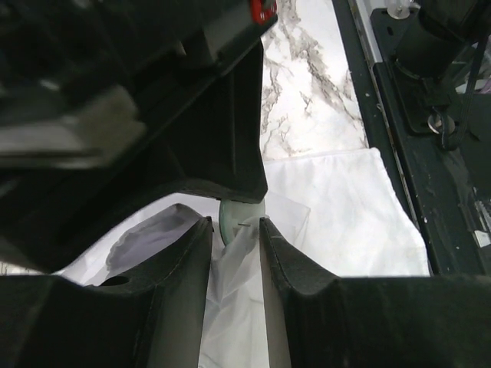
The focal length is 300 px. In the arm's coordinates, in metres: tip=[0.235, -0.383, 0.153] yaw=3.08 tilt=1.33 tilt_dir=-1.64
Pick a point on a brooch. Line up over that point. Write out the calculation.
Brooch: pixel (230, 218)
Spot straight below the gripper: (234, 225)
Offset right in the image ≈ -0.002 m
Offset up in the image ≈ 0.000 m
Image right, in the arm's axes = (cos(yaw), sin(yaw)) = (cos(3.08), sin(3.08)) = (-0.998, 0.062)
Image up, in the arm's axes = (-sin(yaw), cos(yaw)) = (-0.062, -0.998)
Move = offset right × image right + offset up × image up = -0.002 × (-0.998, 0.062) + 0.000 × (-0.062, -0.998) = (0.002, 0.000) m
Target = tip + move = (0.235, -0.383) + (0.002, 0.000) = (0.237, -0.383) m
Length of the move = √(0.002² + 0.000²) = 0.002 m
Lined up already (within 0.02 m)? 0.002 < 0.02, so yes
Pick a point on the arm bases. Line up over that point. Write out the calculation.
Arm bases: pixel (437, 69)
Spot straight below the gripper: (234, 225)
Offset right in the image ≈ 0.222 m
Offset up in the image ≈ 0.217 m
Image right, in the arm's axes = (cos(yaw), sin(yaw)) = (cos(3.08), sin(3.08)) = (-0.998, 0.062)
Image up, in the arm's axes = (-sin(yaw), cos(yaw)) = (-0.062, -0.998)
Move = offset right × image right + offset up × image up = 0.222 × (-0.998, 0.062) + 0.217 × (-0.062, -0.998) = (-0.235, -0.203) m
Target = tip + move = (0.235, -0.383) + (-0.235, -0.203) = (0.000, -0.586) m
Length of the move = √((-0.235)² + (-0.203)²) = 0.311 m
Lined up already (within 0.02 m)? 0.311 ≥ 0.02, so no
